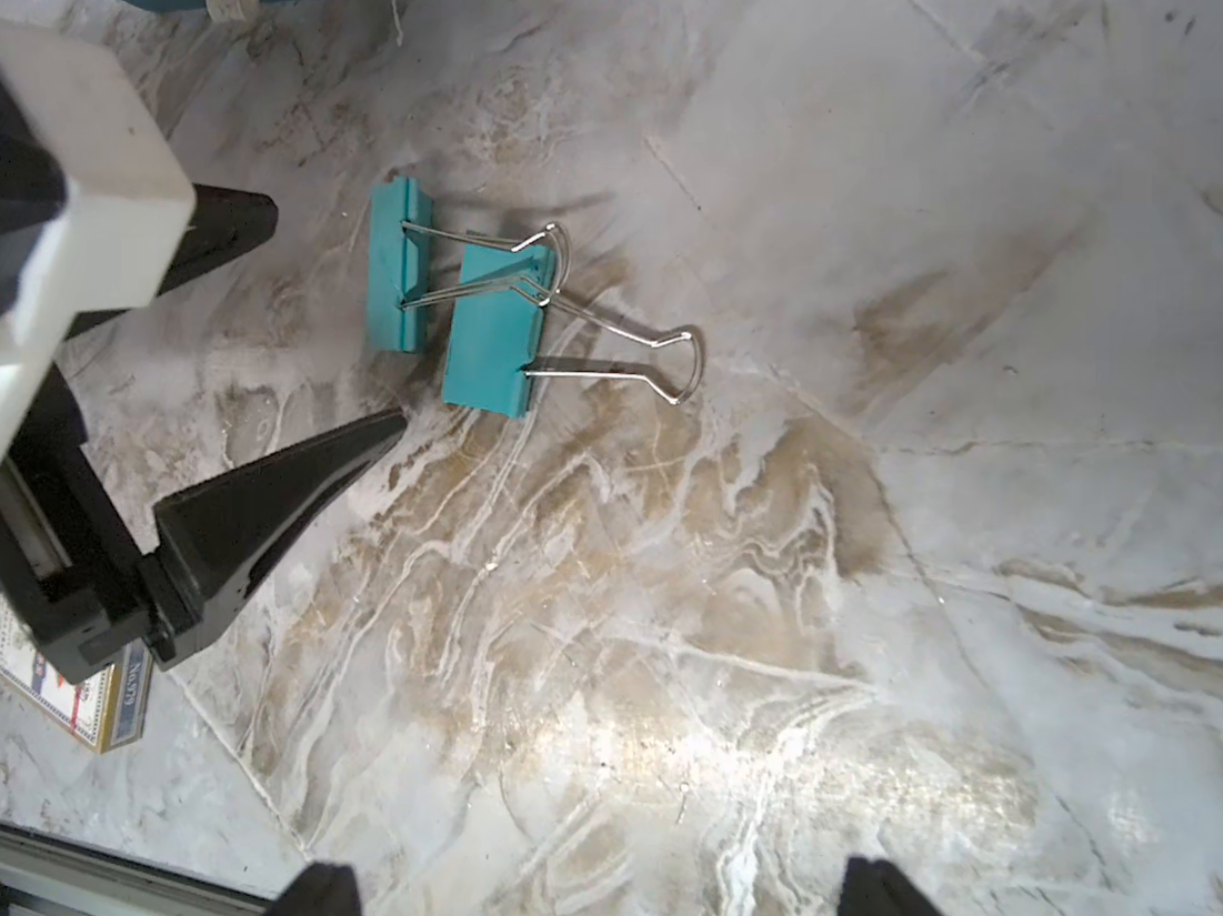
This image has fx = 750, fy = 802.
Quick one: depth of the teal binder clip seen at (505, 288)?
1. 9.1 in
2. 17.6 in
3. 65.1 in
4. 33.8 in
1
